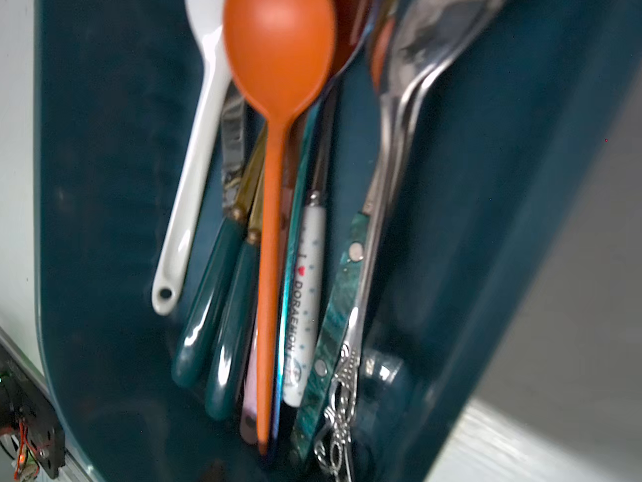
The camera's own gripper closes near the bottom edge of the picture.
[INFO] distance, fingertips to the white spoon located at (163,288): 12.1 cm.
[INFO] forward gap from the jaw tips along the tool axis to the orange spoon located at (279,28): 6.9 cm.
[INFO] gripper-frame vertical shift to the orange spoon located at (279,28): Up: 11.1 cm.
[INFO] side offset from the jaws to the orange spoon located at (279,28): Left: 0.6 cm.
